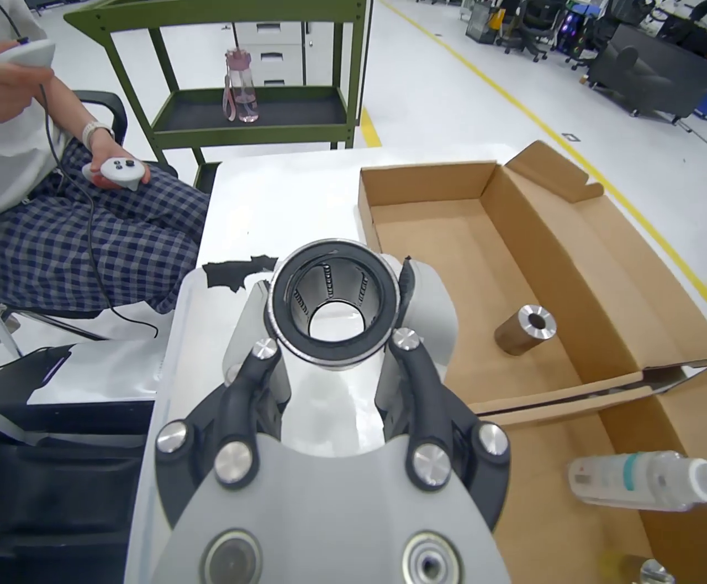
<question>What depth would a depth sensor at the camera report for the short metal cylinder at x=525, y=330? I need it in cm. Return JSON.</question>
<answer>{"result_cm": 25.4}</answer>
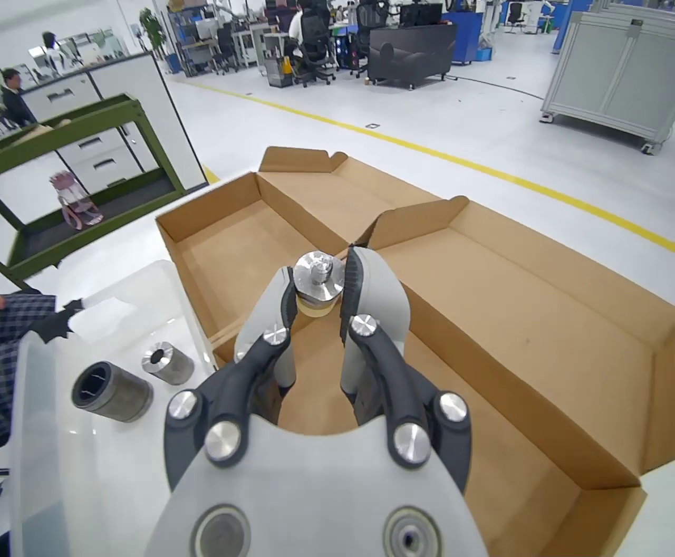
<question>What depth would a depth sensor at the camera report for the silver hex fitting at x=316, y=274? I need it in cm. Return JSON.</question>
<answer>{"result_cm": 11.8}</answer>
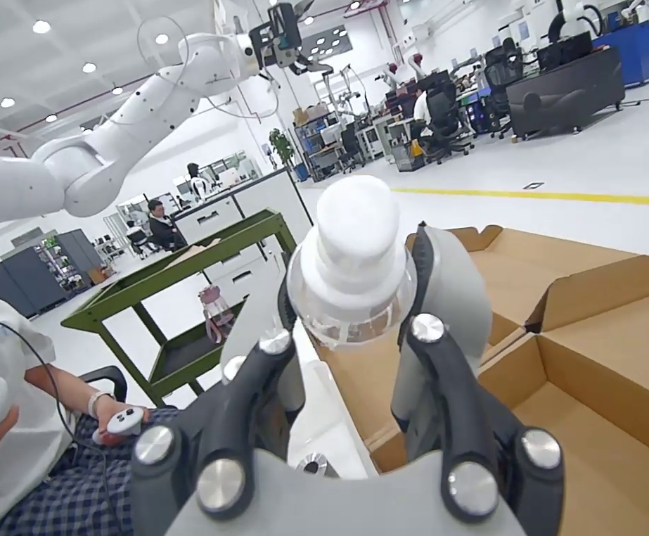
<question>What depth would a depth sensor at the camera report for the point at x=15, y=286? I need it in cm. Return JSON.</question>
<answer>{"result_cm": 556.5}</answer>
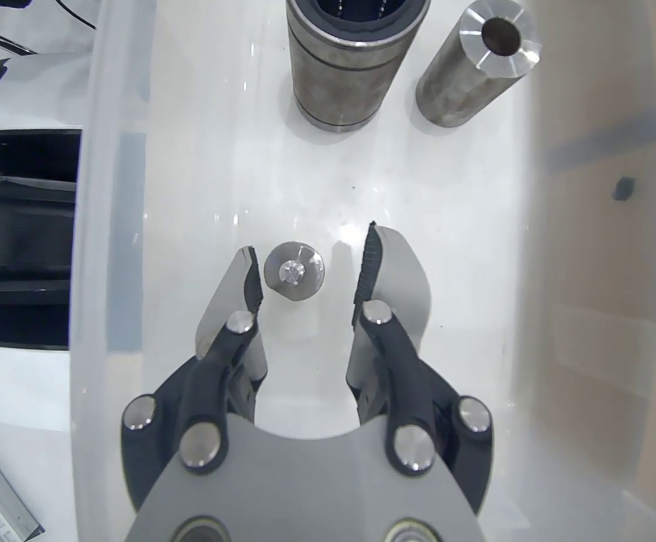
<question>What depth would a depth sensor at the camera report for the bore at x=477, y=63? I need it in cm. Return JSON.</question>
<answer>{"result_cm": 11.1}</answer>
